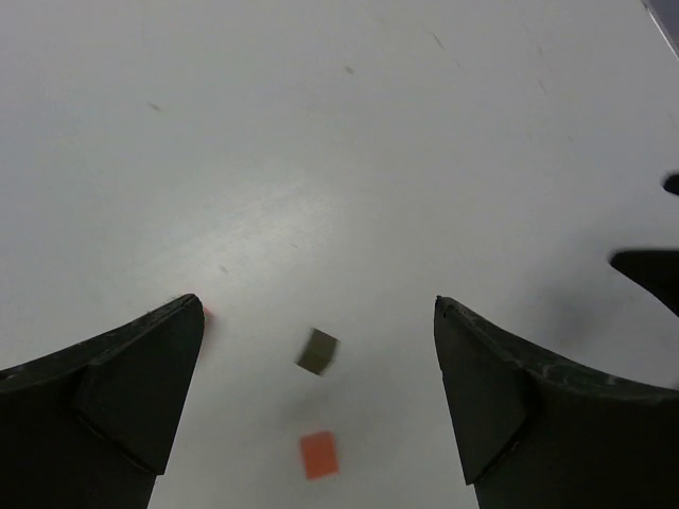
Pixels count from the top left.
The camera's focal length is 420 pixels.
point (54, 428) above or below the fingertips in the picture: below
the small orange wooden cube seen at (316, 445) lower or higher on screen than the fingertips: lower
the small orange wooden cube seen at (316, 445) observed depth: 0.37 metres
